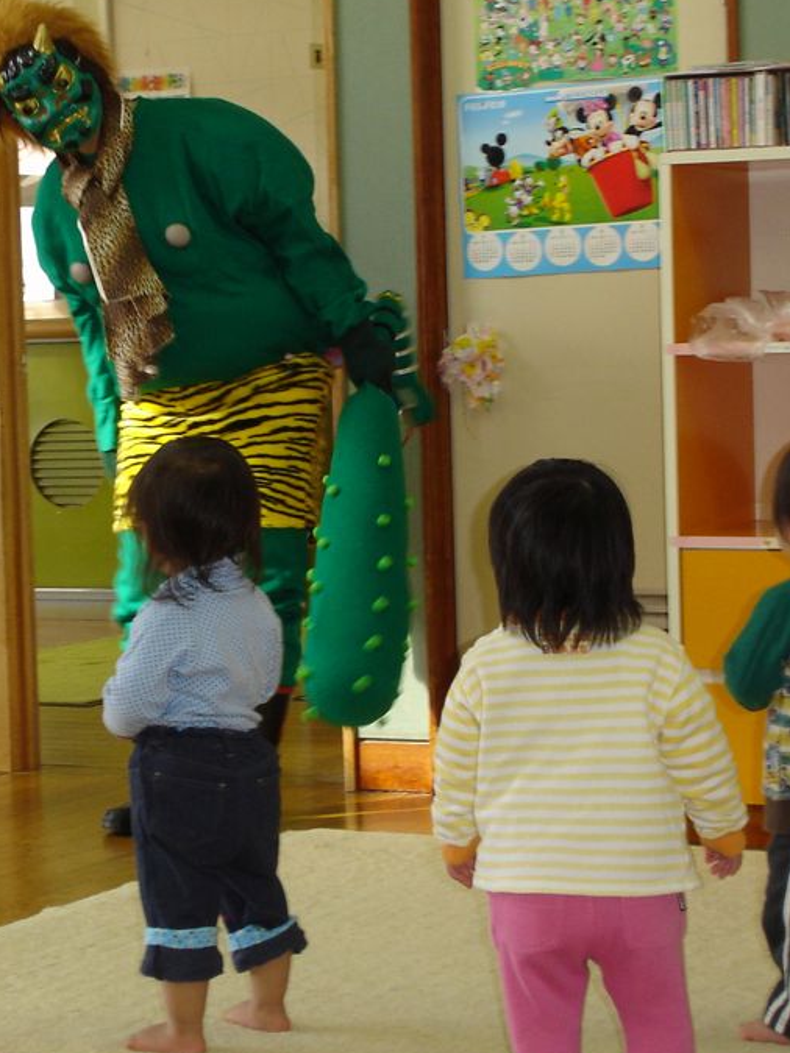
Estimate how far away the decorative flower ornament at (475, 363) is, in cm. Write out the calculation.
Edges: (472, 327), (472, 409)
Actual size: about 15.8 cm
Size in pixels = 409 - 327 = 82 px
Focal length: about 2260 px
Distance = focal length * actual size / size in pixels = 2260 * 15.8 / 82 = 435.5 cm
